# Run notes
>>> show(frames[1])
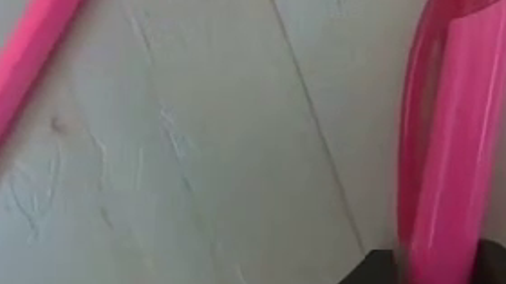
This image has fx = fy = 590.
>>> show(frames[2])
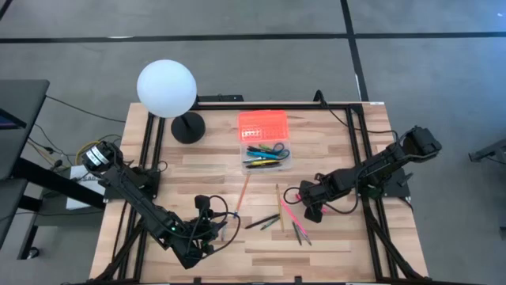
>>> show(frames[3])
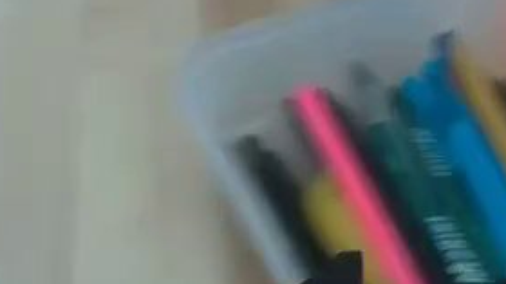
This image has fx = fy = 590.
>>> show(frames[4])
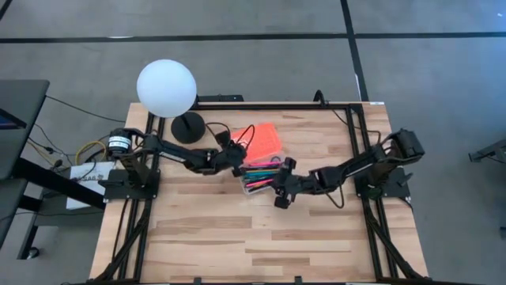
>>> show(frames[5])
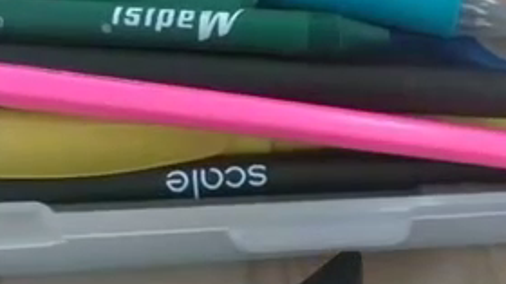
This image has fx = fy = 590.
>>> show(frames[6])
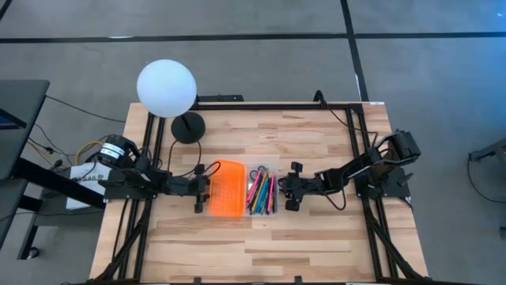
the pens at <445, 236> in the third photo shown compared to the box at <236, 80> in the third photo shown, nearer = pens
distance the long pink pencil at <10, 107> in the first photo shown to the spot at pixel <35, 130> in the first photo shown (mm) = 6
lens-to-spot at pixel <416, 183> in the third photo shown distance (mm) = 179
